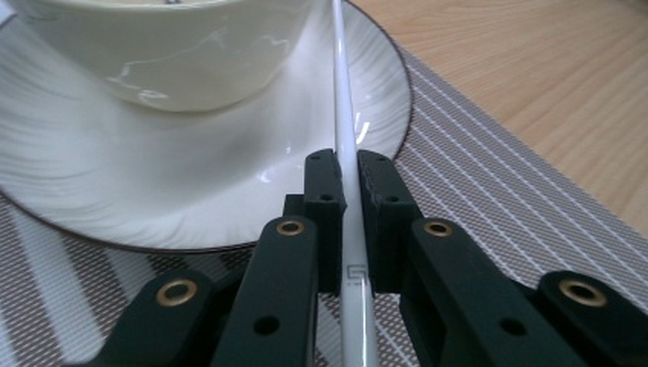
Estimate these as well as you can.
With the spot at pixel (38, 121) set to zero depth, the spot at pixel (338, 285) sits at -5.3 cm.
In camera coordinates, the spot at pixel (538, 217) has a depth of 16.4 cm.
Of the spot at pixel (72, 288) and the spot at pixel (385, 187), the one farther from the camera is the spot at pixel (72, 288).
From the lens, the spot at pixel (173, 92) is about 12.5 cm away.
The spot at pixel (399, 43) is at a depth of 23.1 cm.
